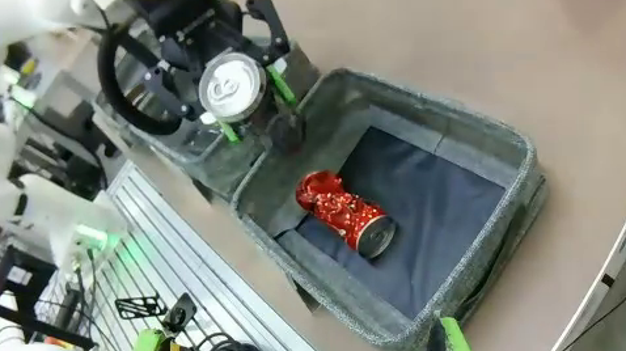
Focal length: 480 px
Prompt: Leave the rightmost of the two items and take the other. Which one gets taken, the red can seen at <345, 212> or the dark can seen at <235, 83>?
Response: the dark can

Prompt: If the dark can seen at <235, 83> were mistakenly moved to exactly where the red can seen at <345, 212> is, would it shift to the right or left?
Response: right

